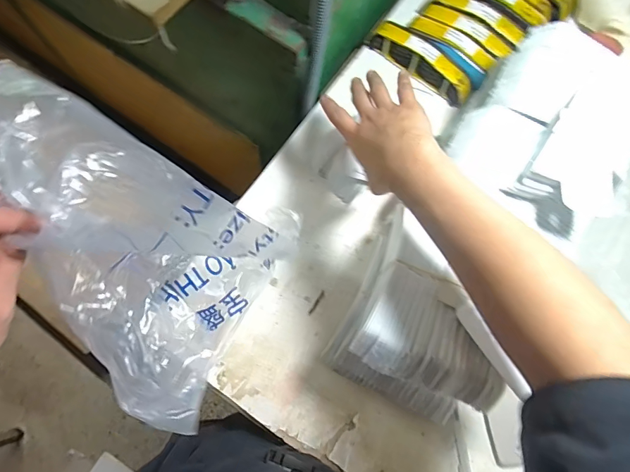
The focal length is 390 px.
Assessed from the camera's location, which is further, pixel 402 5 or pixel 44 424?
pixel 44 424

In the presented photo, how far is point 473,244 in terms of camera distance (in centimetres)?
27.9

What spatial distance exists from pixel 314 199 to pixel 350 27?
0.951 feet

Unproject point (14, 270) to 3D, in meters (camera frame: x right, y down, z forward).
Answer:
(-0.189, 0.022, 0.247)

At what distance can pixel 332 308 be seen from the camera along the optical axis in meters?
0.535

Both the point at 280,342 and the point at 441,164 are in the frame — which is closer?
the point at 441,164

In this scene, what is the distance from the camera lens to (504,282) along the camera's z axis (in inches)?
10.17

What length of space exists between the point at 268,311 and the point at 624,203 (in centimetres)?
45.7

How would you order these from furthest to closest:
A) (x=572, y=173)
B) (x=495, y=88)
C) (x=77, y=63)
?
(x=77, y=63), (x=495, y=88), (x=572, y=173)

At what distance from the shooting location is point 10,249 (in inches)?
9.53

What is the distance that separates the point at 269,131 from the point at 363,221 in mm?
268

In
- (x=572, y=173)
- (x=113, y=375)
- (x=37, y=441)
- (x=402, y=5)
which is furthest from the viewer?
(x=37, y=441)

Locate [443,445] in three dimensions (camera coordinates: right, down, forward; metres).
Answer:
(0.158, 0.257, 0.480)

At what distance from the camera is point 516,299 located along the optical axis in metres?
0.251

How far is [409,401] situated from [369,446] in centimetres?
10.6

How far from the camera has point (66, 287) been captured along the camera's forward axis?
0.317 m

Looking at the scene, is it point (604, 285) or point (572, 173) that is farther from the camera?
point (604, 285)

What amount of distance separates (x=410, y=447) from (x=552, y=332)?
0.321 meters

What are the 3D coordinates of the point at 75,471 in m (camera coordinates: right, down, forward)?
(-0.784, 0.770, 1.278)

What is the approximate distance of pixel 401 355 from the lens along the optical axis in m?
0.363

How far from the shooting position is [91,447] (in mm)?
1299

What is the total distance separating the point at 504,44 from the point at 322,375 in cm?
54.8

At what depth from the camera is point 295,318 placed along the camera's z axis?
524 mm
